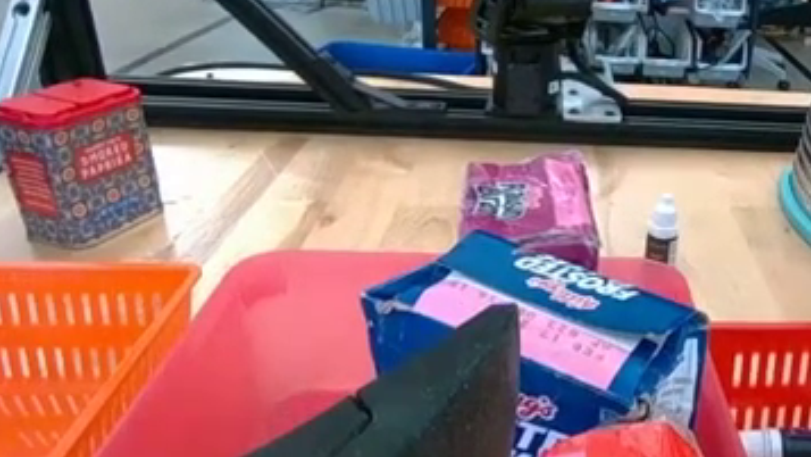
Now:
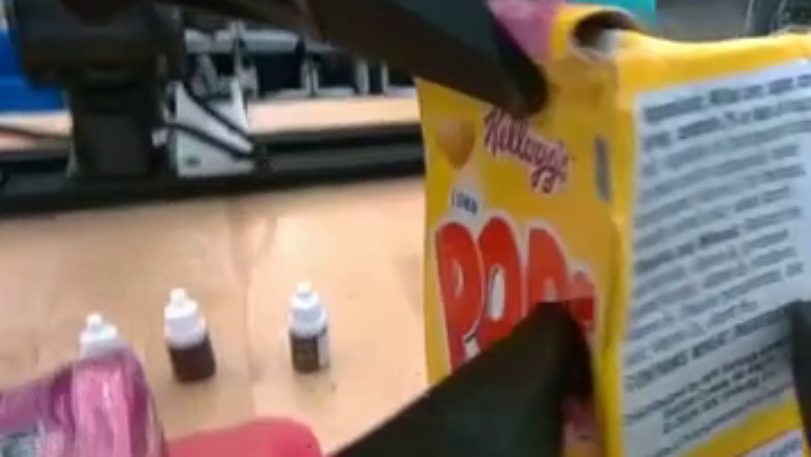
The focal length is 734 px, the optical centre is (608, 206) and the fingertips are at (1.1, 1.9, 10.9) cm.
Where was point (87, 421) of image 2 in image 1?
[556, 186]
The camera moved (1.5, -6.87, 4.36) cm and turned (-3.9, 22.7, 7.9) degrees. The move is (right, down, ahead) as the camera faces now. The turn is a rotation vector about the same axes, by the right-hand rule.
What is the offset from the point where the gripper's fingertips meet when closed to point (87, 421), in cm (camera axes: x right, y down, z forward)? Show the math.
Match in image 1: (556, 186)
Lens distortion: small
Without the rotation = (556, 186) rotated by (3.9, -22.7, -7.9) degrees = (232, 160)
Disparity in y = 160 - 421 = -261 px
Pixels from centre = 160 - 206 = -46 px
Depth = (focal length * move down - pixels from centre * move ahead) / disparity = (734 * (-6.87) - (-46) * 4.36) / (-261) = (-5042.58 - (-200.56)) / (-261) = -4842.02 / (-261) = 18.6 cm
Right of the camera ~ -13.4 cm
Down from the camera ~ 5.5 cm
Offset = (right, down, depth) - fingertips = (-13.4, 5.5, 18.6) - (1.1, 1.9, 10.9) = (-14.5, 3.6, 7.7) cm
Would the fingertips close on that exact spot? no
